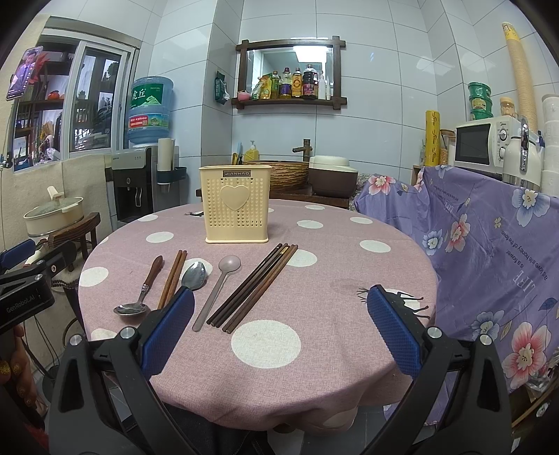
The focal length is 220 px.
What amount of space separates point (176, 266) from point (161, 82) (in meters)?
1.082

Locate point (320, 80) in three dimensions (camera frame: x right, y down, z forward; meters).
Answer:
(0.257, -0.917, 1.116)

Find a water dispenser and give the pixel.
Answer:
[140,182]

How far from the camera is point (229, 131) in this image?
1.364 m

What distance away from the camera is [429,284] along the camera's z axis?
0.284 meters

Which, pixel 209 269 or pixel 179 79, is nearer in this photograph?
pixel 209 269

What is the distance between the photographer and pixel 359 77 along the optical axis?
1.115 m

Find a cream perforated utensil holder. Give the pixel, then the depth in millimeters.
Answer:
[235,205], 412 millimeters

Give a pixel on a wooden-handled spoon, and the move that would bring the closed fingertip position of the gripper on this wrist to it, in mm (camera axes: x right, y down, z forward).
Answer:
[140, 294], offset (-195, 59, 113)

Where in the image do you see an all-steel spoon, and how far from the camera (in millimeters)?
(194,275), 286 millimeters

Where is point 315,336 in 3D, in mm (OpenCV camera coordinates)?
(38, 118, 206)

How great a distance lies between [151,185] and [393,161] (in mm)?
1461

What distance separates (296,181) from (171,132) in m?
0.814

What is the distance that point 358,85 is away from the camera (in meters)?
1.140

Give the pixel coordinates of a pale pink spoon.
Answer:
(230, 264)

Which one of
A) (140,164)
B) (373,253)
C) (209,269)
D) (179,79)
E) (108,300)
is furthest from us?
(179,79)

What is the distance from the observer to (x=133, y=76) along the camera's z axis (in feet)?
2.889

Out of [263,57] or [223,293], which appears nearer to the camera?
[223,293]

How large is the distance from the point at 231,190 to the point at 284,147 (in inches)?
42.83

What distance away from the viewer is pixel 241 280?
0.308m

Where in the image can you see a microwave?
(486,144)

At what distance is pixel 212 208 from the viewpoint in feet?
1.343

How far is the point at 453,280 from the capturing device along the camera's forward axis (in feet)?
1.931
